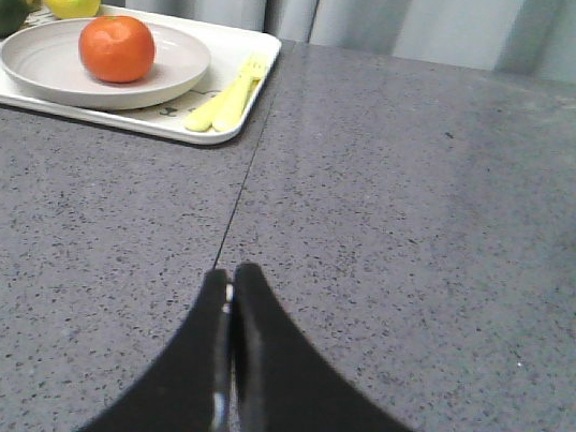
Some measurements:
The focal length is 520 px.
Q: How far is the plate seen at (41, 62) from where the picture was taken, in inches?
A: around 21 inches
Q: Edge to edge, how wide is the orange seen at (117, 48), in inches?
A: around 3 inches
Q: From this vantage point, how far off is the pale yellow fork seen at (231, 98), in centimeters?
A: around 48 centimeters
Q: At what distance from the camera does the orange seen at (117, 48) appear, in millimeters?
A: around 476 millimeters
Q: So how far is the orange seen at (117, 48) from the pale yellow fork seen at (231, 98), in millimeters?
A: around 112 millimeters
